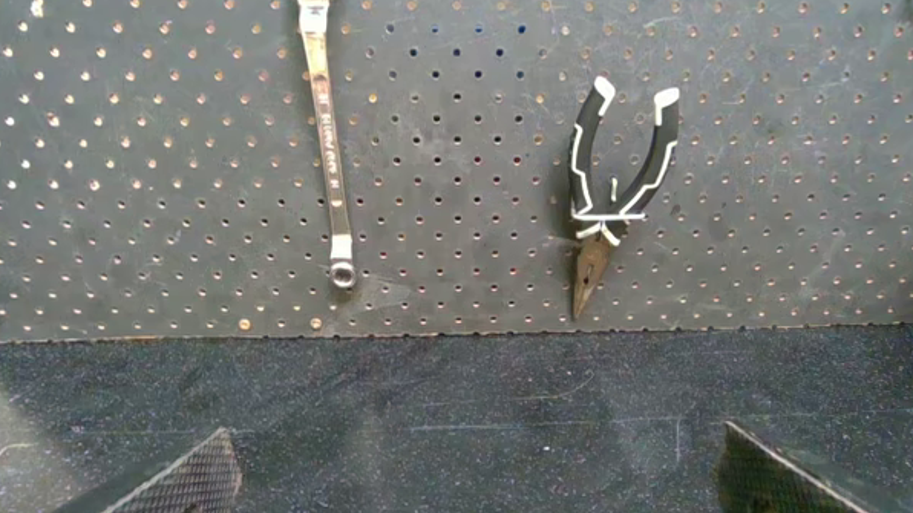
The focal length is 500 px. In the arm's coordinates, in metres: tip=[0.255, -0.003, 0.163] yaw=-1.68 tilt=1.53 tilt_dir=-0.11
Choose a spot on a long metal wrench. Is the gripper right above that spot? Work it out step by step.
Long metal wrench: pixel (328, 133)
Where the gripper would land: below the picture
Offset right in the picture ~ -0.099 m
Offset up in the picture ~ 0.239 m
Picture right, in the arm's axes = (cos(yaw), sin(yaw)) = (cos(-1.68), sin(-1.68)) = (-0.109, -0.994)
Picture up, in the arm's axes = (-sin(yaw), cos(yaw)) = (0.994, -0.109)
Move = offset right * picture right + offset up * picture up = -0.099 * (-0.109, -0.994) + 0.239 * (0.994, -0.109) = (0.248, 0.072) m
Target = tip + move = (0.255, -0.003) + (0.248, 0.072) = (0.503, 0.069) m
Distance to move = sqrt(0.248**2 + 0.072**2) = 0.258 m
Lined up (within 0.02 m)? 0.258 >= 0.02, so no
